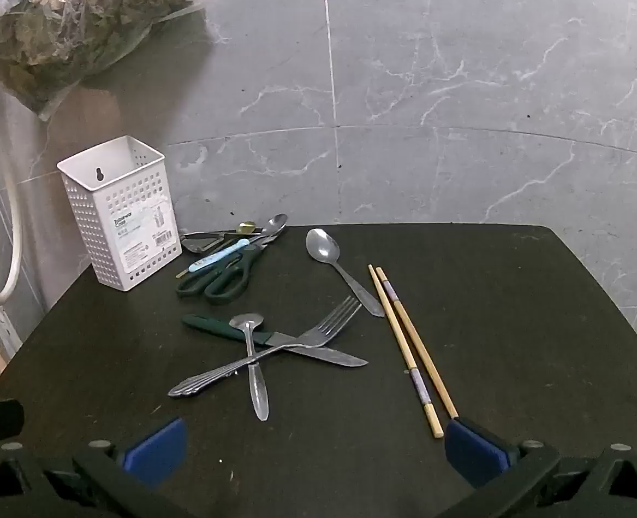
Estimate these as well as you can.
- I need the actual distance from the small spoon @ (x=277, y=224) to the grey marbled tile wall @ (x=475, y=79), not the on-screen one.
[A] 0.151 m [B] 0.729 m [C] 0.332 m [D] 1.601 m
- C
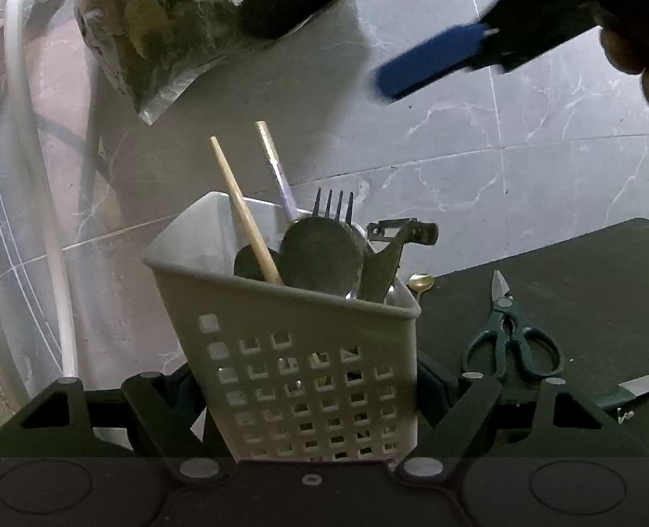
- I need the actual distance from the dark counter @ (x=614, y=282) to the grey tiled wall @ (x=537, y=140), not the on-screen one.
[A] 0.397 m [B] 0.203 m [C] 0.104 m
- B
